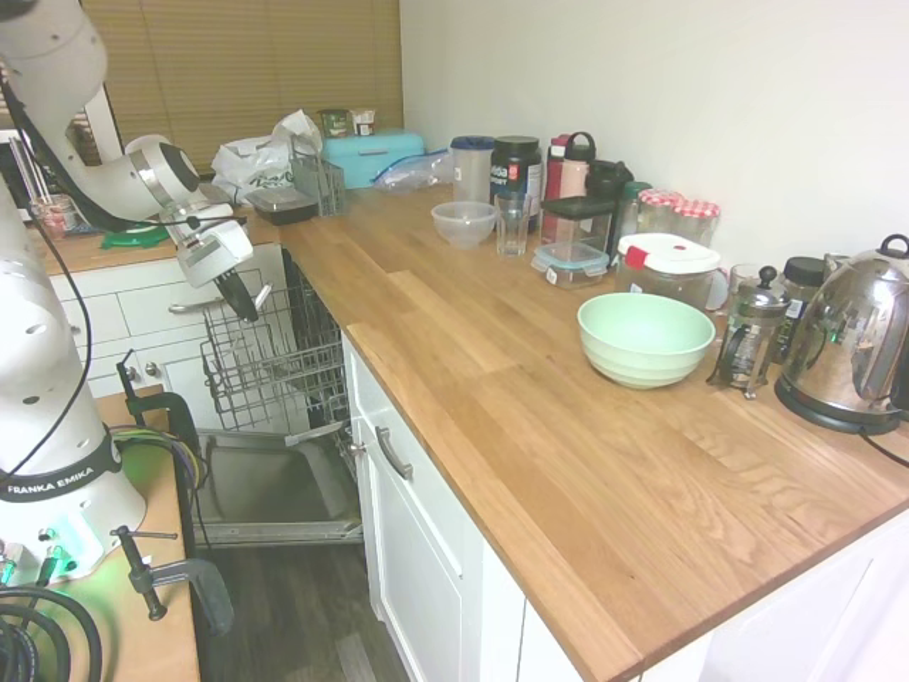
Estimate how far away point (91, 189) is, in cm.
82.4
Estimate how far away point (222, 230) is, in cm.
94.3
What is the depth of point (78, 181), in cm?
80.3
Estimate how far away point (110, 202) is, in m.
0.847
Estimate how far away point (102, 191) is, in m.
0.837
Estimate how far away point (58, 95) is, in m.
0.687
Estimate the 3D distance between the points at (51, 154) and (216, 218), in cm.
24.5
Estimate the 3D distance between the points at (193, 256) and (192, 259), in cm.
1.1
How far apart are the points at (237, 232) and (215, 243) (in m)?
0.048
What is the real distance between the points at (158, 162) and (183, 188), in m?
0.051
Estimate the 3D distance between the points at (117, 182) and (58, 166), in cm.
8.2
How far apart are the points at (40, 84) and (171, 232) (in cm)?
32.5
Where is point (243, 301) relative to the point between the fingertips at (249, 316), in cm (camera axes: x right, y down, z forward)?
-0.4, -2.6, -1.9
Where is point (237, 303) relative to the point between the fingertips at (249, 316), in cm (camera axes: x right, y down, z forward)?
-1.4, -2.3, -2.0
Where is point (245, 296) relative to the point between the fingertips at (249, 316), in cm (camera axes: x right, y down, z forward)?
-0.2, -3.7, -1.6
